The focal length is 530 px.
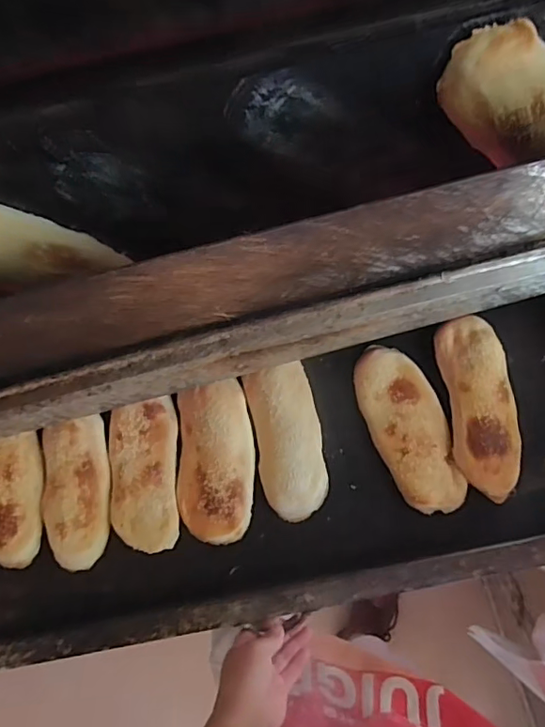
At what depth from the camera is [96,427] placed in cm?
61.2

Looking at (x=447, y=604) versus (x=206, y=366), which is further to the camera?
(x=447, y=604)

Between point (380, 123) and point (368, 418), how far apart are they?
32.8 centimetres

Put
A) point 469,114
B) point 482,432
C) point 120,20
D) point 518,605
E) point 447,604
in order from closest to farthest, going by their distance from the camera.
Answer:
point 469,114, point 120,20, point 482,432, point 518,605, point 447,604

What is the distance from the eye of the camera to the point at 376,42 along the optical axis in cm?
36.1

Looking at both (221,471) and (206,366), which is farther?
(221,471)

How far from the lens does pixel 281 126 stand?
39.0 centimetres

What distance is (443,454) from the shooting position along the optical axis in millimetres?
604

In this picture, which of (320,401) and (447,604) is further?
(447,604)

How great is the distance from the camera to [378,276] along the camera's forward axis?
1.610ft

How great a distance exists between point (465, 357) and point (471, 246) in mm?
167

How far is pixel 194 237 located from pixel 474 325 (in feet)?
1.148

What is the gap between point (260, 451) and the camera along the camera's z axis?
617mm

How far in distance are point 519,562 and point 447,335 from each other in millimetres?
255

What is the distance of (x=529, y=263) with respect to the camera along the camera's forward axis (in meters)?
0.516

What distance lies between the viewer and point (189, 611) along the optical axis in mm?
563

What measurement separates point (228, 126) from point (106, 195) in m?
0.108

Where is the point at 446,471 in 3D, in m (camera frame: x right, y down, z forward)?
(0.196, 0.121, 0.599)

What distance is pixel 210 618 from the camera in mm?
562

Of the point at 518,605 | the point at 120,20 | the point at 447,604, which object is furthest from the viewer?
the point at 447,604

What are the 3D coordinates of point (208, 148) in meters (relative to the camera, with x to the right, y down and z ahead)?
(-0.047, -0.156, 0.387)

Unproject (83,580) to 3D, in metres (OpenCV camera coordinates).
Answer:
(-0.221, 0.254, 0.618)

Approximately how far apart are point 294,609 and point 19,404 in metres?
0.349
